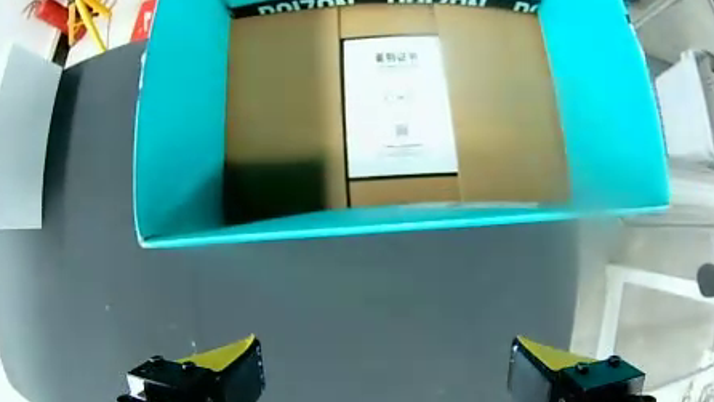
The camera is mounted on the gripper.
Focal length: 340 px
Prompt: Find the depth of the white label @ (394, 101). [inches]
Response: Roughly 13.6 inches.

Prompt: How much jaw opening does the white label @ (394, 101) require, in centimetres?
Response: Roughly 11.2 centimetres.

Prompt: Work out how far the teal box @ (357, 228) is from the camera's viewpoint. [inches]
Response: Roughly 7.7 inches.

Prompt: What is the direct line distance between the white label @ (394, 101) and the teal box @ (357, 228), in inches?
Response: Roughly 8.0 inches.

